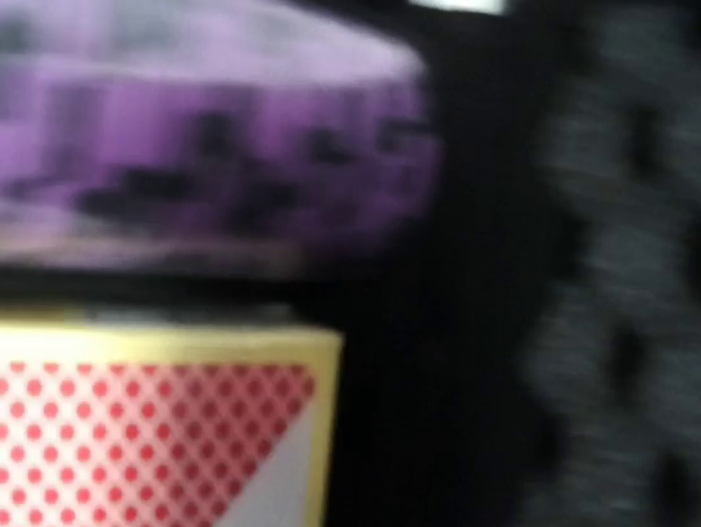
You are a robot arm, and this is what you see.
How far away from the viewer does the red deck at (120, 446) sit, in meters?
0.072 m

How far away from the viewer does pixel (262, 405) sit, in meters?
0.085 m

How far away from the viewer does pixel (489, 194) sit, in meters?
0.102 m

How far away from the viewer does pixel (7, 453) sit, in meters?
0.064 m

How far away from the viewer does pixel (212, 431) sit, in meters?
0.080 m

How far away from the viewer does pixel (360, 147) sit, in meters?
0.083 m

